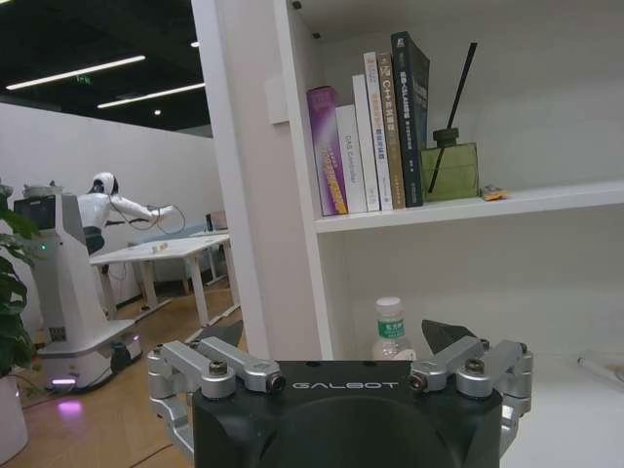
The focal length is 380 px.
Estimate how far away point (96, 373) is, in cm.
249.6
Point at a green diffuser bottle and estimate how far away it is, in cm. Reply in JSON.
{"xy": [455, 175], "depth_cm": 63.6}
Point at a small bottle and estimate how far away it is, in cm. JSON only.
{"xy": [393, 345], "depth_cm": 60.7}
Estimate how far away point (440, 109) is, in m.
0.739
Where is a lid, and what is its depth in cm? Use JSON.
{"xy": [388, 306], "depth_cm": 60.1}
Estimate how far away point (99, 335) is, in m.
2.607
